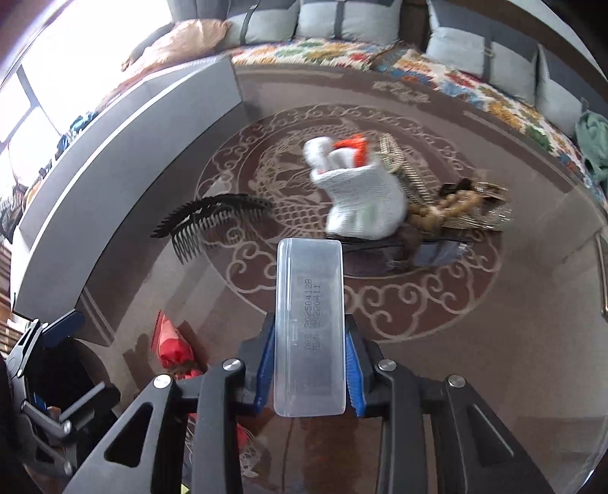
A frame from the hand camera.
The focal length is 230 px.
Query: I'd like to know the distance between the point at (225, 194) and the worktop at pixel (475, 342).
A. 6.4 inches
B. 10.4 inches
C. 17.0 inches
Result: B
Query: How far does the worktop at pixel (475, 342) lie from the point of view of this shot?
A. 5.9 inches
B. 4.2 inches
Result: A
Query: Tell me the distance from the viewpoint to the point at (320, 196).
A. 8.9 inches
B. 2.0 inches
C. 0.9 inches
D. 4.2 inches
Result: A
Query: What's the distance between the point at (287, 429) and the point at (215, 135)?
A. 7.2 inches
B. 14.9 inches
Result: B
